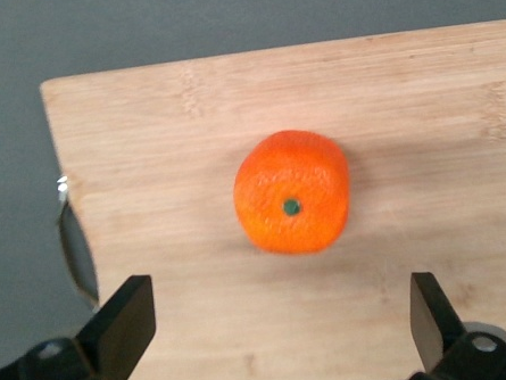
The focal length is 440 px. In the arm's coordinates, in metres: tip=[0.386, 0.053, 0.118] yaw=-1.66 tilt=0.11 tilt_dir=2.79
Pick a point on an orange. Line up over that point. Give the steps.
Orange: at (291, 182)
Going straight down, the gripper lands at: (294, 233)
Error right in the picture ~ -0.001 m
Error up in the picture ~ 0.026 m
Picture right, in the arm's axes = (cos(yaw), sin(yaw)) = (cos(-1.66), sin(-1.66)) = (-0.089, -0.996)
Picture up, in the arm's axes = (-sin(yaw), cos(yaw)) = (0.996, -0.089)
Move = error right * picture right + error up * picture up = -0.001 * (-0.089, -0.996) + 0.026 * (0.996, -0.089) = (0.026, -0.001) m
Target = tip + move = (0.386, 0.053) + (0.026, -0.001) = (0.412, 0.052) m
Distance to move = sqrt(0.026**2 + (-0.001)**2) = 0.026 m
Lined up before moving (within 0.02 m)? 0.026 >= 0.02, so no
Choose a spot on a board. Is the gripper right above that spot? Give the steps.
Board: at (458, 124)
Going straight down, the gripper lands at: (294, 233)
Error right in the picture ~ 0.097 m
Error up in the picture ~ 0.047 m
Picture right, in the arm's axes = (cos(yaw), sin(yaw)) = (cos(-1.66), sin(-1.66)) = (-0.089, -0.996)
Picture up, in the arm's axes = (-sin(yaw), cos(yaw)) = (0.996, -0.089)
Move = error right * picture right + error up * picture up = 0.097 * (-0.089, -0.996) + 0.047 * (0.996, -0.089) = (0.038, -0.101) m
Target = tip + move = (0.386, 0.053) + (0.038, -0.101) = (0.424, -0.048) m
Distance to move = sqrt(0.038**2 + (-0.101)**2) = 0.108 m
Lined up (within 0.02 m)? 0.108 >= 0.02, so no
